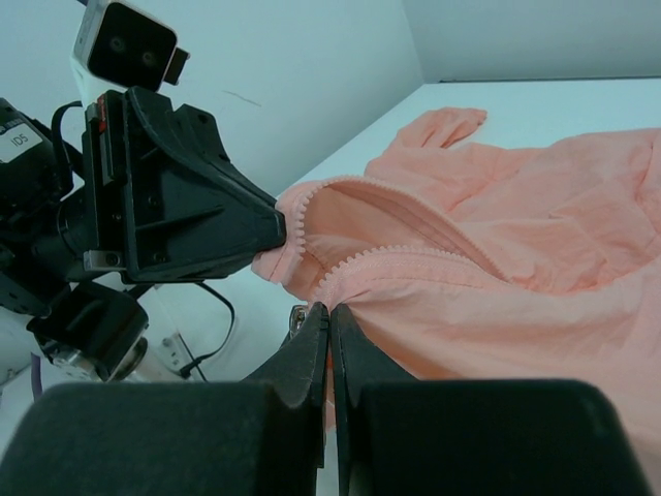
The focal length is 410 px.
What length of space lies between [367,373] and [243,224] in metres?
0.108

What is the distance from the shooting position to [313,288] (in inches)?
6.80

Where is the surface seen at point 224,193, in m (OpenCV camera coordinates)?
(-0.049, -0.025, 0.180)

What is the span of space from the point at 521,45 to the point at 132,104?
30.66 inches

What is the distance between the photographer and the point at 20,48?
534 mm

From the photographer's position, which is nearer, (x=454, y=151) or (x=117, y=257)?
(x=117, y=257)

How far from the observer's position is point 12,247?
0.258 metres

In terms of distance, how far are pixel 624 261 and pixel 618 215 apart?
0.042m

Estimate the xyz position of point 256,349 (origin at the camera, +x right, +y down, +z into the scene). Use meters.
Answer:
(-0.090, 0.113, 0.462)

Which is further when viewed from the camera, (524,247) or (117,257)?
(524,247)

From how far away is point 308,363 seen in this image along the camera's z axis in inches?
3.54

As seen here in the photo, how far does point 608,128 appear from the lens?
0.489 meters

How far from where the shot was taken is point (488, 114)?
0.643 meters

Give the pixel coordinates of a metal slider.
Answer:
(301,316)

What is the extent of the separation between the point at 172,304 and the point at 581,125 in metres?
0.621

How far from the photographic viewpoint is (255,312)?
0.516 meters

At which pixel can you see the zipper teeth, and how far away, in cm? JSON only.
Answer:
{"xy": [413, 252], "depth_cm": 17.1}

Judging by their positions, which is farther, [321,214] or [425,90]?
[425,90]

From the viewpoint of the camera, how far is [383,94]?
2.999 ft
